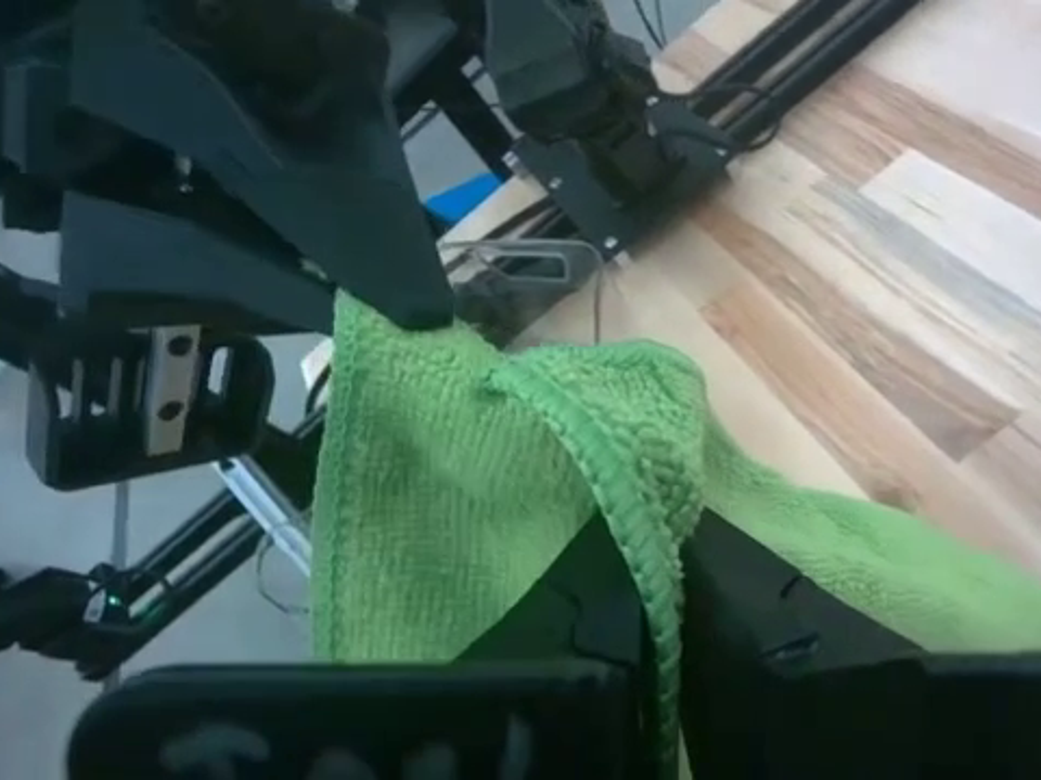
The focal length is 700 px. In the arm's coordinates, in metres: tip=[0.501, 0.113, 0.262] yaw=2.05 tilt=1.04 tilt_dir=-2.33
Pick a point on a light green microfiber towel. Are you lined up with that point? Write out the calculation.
Light green microfiber towel: pixel (484, 443)
Where the gripper would land if lowered vertically: (643, 513)
Gap right in the picture: about -0.019 m
Gap up in the picture: about 0.009 m
Picture right, in the arm's axes = (cos(yaw), sin(yaw)) = (cos(2.05), sin(2.05)) = (-0.461, 0.887)
Picture up, in the arm's axes = (-sin(yaw), cos(yaw)) = (-0.887, -0.461)
Move = gap right * picture right + gap up * picture up = -0.019 * (-0.461, 0.887) + 0.009 * (-0.887, -0.461) = (0.001, -0.021) m
Goal = tip + move = (0.501, 0.113) + (0.001, -0.021) = (0.502, 0.092) m
Distance to move = sqrt(0.001^2 + (-0.021)^2) = 0.021 m
Lined up (within 0.02 m)? 0.021 >= 0.02, so no
